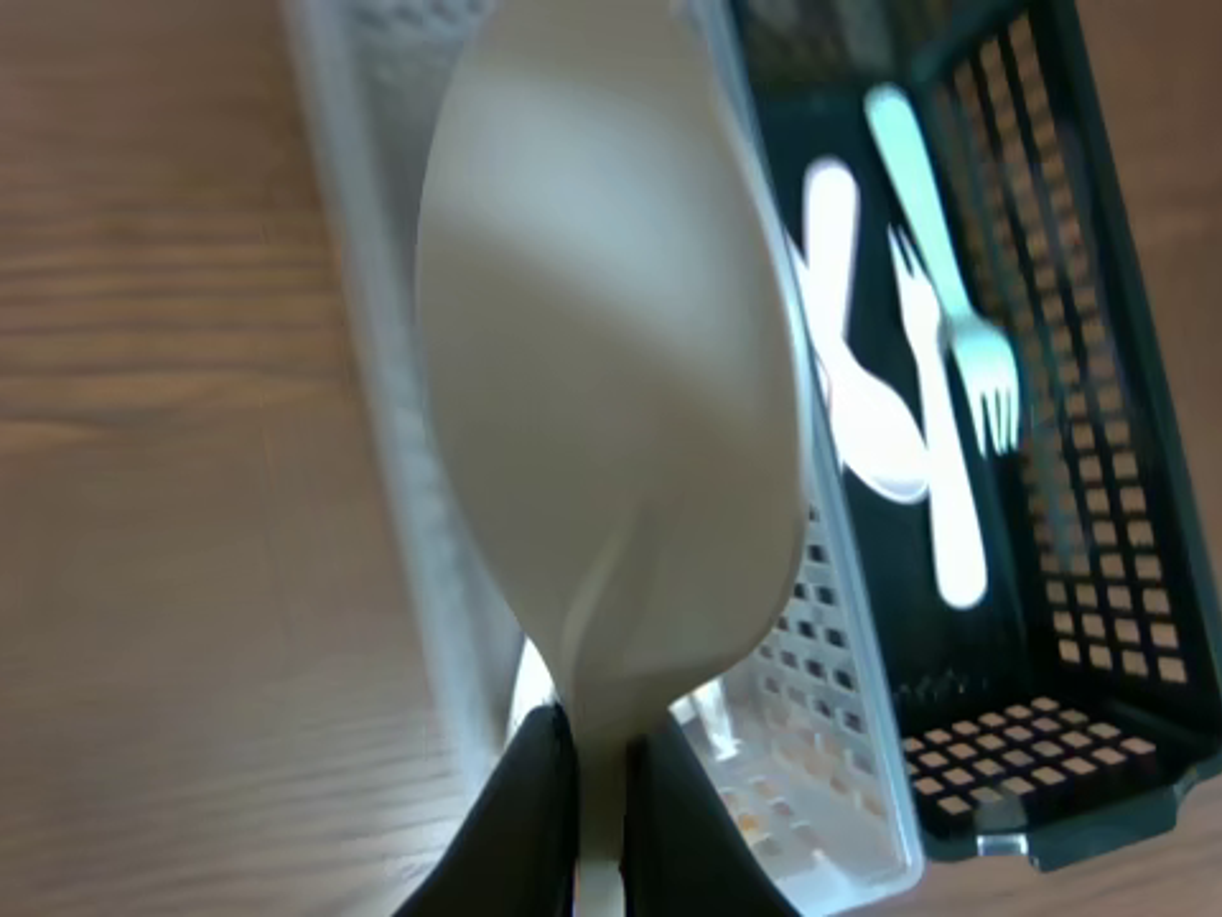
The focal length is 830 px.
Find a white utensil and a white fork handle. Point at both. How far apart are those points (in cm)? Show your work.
White utensil: pixel (955, 531), depth ~ 33.5 cm
White fork handle: pixel (894, 126), depth ~ 33.4 cm
Offset across the image ~ 16.6 cm
Depth offset = 33.5 - 33.4 = 0.1 cm
Distance = sqrt(offset across the image**2 + depth offset**2) = sqrt(16.6**2 + 0.1**2) = 16.6 cm
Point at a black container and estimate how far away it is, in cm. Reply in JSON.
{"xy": [1062, 686], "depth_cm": 32.3}
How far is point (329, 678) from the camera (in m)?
0.30
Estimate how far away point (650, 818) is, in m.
0.07
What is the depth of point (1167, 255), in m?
0.38
